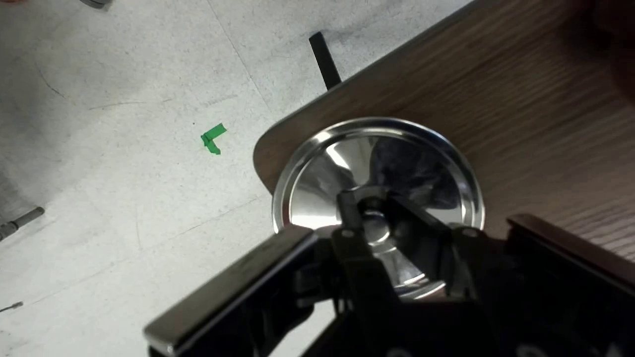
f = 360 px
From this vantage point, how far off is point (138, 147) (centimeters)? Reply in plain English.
The camera is 100.5 centimeters from point (138, 147).
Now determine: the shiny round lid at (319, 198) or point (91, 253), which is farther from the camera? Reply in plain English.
Looks like point (91, 253).
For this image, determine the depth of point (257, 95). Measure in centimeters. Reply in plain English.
That's 90.9 centimeters.
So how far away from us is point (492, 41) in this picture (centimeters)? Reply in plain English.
The depth is 14.2 centimeters.
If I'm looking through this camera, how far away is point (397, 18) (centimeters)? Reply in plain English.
78.7 centimeters or so.
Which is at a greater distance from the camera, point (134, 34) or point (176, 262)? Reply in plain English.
Point (176, 262) sits farther back.
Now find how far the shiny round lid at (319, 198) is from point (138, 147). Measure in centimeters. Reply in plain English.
Best guess: 96.3 centimeters.
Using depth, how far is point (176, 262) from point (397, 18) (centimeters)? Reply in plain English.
Best guess: 94.4 centimeters.
